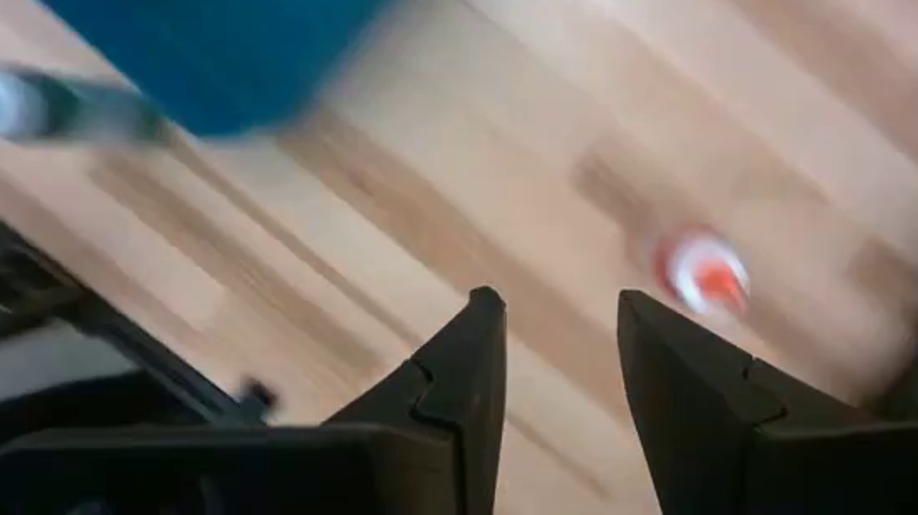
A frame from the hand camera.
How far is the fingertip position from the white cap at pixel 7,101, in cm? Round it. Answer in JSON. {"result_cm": 26}
